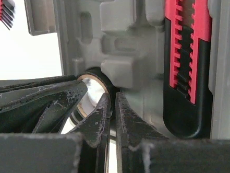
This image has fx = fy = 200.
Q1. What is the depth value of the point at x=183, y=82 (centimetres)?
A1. 11.1

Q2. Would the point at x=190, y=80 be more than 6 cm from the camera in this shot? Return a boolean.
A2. True

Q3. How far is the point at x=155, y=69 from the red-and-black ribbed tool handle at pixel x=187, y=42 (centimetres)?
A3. 3.0

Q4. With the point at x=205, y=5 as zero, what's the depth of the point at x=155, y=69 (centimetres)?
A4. 3.6

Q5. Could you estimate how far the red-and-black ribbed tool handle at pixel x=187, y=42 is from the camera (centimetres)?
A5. 10.4

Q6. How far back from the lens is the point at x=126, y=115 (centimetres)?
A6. 10.0

